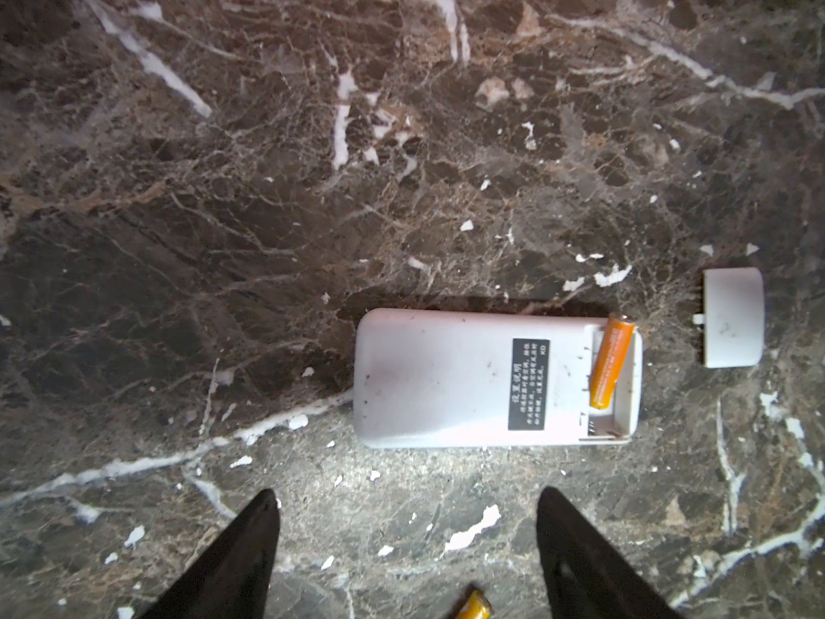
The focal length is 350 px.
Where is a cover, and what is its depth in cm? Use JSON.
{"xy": [732, 317], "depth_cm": 18.5}
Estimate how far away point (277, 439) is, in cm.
15.4
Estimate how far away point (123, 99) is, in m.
0.140
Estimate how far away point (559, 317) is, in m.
0.174
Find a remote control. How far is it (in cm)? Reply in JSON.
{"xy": [495, 376], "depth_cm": 15.0}
